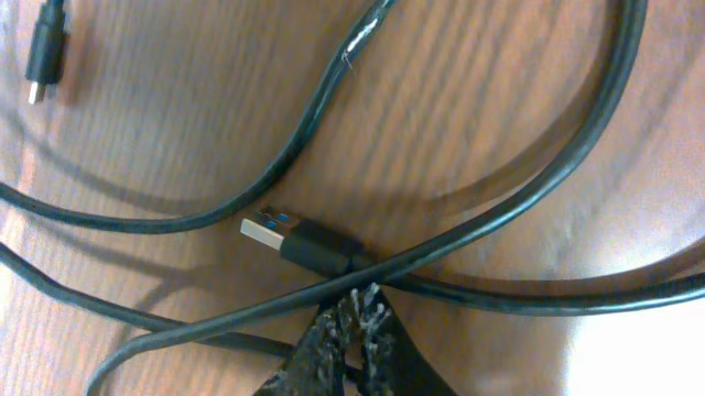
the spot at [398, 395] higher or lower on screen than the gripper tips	lower
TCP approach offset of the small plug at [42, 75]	6.3cm
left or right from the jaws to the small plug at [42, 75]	left
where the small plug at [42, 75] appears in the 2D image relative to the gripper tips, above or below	above
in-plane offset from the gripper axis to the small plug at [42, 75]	11.2cm left and 5.8cm up
